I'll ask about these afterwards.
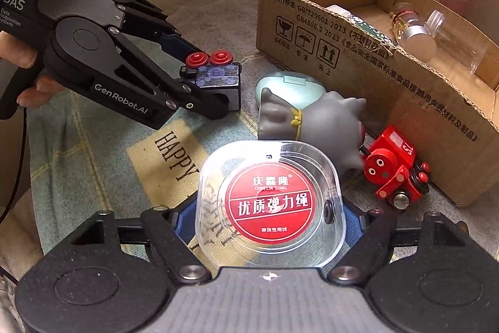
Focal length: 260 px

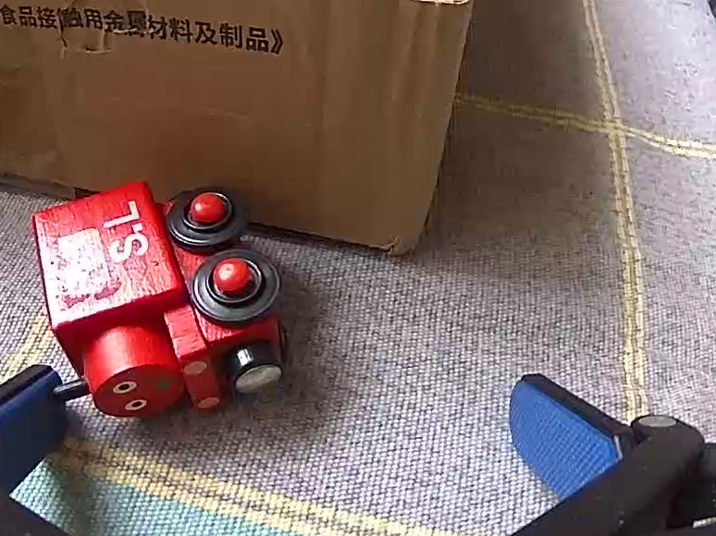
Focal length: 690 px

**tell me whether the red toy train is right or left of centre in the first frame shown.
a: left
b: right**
b: right

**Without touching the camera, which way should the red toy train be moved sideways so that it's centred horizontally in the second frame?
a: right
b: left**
a: right

